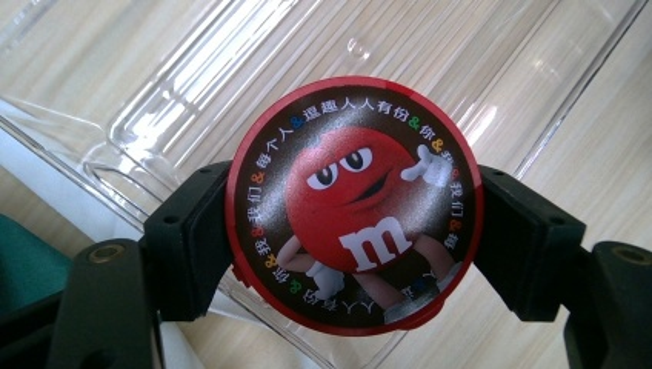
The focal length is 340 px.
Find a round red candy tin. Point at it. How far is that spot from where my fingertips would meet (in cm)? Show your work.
Where the fingertips would meet: at (355, 190), depth ≈ 11.2 cm
Round red candy tin: at (354, 209), depth ≈ 8.4 cm
Forward = object depth - fingertip depth = 8.4 - 11.2 = -2.8 cm
Right of the fingertips ≈ -0.3 cm
Down from the fingertips ≈ 0.4 cm
Total distance = √(forward² + right² + down²) = √((-2.8)² + (-0.3)² + 0.4²) = 2.8 cm
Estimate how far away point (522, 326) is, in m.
0.205
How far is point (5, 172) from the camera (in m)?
0.170
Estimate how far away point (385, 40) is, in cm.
19.8
